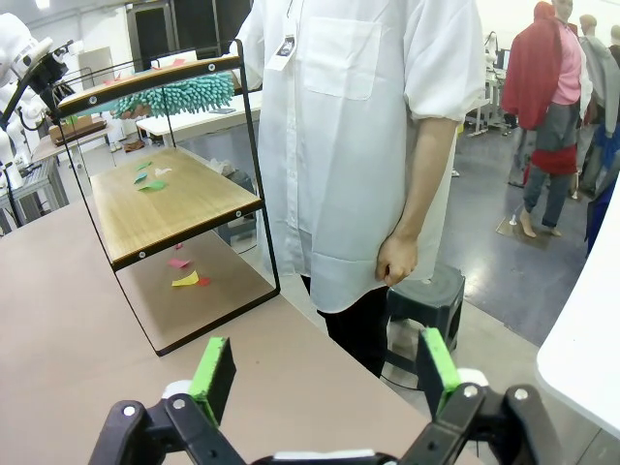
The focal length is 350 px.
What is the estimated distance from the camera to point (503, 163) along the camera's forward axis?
3.005 metres

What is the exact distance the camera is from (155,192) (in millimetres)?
501

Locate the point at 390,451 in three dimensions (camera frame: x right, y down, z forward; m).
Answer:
(0.083, 0.218, 0.306)

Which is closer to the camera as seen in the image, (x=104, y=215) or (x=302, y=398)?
(x=302, y=398)

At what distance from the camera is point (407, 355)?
4.140ft

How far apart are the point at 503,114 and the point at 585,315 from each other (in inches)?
170.75

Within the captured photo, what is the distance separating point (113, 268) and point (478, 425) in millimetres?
380

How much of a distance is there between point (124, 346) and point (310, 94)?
48.4 centimetres

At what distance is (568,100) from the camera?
4.856 ft

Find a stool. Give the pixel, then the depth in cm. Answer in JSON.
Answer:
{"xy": [426, 292], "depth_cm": 111.7}

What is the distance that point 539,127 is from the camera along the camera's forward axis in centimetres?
166.6

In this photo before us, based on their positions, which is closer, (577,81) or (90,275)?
(90,275)

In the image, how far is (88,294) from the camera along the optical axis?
553 mm

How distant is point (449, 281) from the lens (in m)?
1.136

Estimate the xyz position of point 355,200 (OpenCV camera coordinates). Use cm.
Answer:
(7.1, -6.4, 55.3)

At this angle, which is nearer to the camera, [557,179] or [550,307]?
[550,307]

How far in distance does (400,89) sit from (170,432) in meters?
0.510

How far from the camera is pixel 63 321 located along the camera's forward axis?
0.495 m

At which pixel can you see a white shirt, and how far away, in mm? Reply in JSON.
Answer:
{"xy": [349, 145], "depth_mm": 517}
